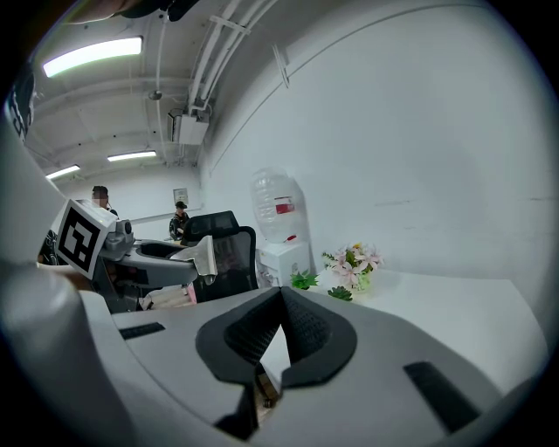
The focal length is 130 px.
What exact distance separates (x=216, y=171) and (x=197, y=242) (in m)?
2.10

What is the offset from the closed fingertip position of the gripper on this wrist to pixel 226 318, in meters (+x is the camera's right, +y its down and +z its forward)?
(-0.022, -0.001, -0.048)

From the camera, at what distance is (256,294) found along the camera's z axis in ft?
0.30

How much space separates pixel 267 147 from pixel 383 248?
114.1 centimetres

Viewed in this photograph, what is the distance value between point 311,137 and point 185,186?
4369mm

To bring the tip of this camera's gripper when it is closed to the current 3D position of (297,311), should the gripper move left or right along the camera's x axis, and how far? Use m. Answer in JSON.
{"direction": "right", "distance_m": 0.018}

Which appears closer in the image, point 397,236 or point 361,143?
point 397,236

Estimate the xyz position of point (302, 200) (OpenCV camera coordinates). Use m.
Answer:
(0.147, -0.152, 0.895)

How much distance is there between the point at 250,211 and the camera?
4.944ft

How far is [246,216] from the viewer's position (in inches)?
62.83

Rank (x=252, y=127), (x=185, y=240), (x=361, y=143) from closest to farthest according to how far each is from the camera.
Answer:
(x=361, y=143), (x=185, y=240), (x=252, y=127)

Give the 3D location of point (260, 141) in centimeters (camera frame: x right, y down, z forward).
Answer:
(-19.7, -77.2, 114.2)

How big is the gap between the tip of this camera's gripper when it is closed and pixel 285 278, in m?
0.73

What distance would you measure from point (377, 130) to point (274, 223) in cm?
74.8

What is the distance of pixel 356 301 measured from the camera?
37.8 centimetres

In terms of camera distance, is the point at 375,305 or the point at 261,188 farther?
the point at 261,188

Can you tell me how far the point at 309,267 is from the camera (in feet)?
3.00

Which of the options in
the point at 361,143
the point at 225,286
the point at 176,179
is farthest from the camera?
the point at 176,179

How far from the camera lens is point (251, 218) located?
59.69 inches

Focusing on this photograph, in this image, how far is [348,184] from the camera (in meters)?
0.64

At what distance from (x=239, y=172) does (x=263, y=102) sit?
2.760 feet

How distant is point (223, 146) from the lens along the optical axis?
1.90 metres

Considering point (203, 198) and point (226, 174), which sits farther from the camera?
point (203, 198)

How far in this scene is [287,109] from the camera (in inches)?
32.67

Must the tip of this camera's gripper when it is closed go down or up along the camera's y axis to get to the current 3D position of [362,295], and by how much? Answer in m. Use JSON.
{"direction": "down", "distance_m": 0.213}

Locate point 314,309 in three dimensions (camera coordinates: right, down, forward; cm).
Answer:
(1.9, 5.2, 6.9)

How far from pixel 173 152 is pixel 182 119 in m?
1.74
